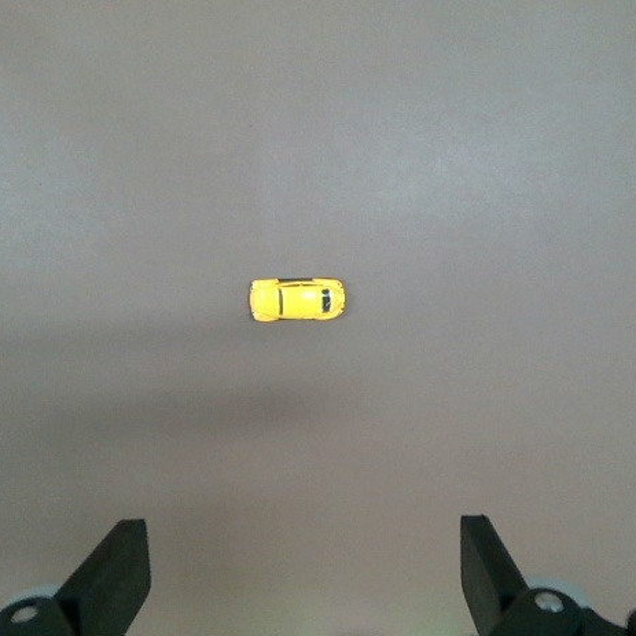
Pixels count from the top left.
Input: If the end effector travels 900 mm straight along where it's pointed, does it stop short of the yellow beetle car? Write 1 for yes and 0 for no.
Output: 0
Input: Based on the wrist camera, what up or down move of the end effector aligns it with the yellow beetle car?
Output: Up 47 mm
